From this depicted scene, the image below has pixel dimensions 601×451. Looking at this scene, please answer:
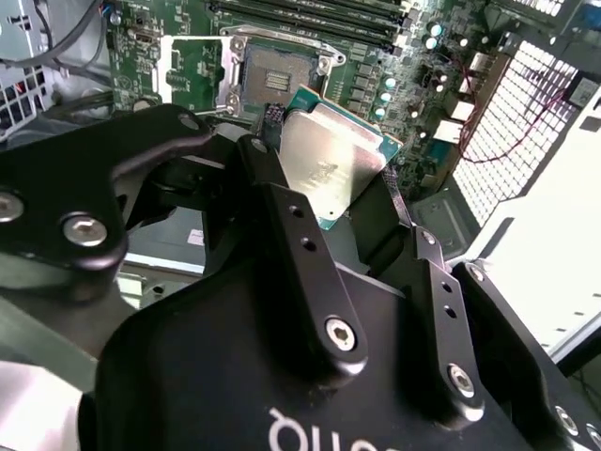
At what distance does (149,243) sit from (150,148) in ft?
0.600

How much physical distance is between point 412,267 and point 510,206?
0.483ft

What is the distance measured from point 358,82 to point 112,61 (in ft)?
0.684

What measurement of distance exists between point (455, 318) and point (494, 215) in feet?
0.534

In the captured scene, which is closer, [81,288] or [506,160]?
[81,288]

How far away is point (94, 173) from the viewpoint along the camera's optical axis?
0.244 feet

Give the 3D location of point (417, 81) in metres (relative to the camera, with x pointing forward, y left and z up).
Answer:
(0.311, -0.100, 0.120)

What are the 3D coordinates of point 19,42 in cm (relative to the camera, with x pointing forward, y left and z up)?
(22.9, 17.4, 11.3)

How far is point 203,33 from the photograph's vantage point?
29.6 centimetres

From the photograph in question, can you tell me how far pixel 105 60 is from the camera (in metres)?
0.325

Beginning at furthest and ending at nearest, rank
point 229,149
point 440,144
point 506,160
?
point 440,144 > point 506,160 > point 229,149

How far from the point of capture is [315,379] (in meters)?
0.064

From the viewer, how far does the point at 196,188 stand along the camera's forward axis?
0.109m

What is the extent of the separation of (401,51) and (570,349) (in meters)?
0.484

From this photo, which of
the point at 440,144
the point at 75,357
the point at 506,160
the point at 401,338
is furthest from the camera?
the point at 440,144

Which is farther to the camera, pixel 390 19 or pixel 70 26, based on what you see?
pixel 70 26

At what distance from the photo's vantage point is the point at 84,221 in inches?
2.54

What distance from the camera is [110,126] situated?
0.291 ft

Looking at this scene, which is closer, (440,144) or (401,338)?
(401,338)

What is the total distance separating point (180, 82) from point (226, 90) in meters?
0.042

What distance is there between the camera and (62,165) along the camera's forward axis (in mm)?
72

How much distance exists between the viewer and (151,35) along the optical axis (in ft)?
0.954

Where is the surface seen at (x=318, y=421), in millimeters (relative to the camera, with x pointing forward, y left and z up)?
(60, -3, -32)
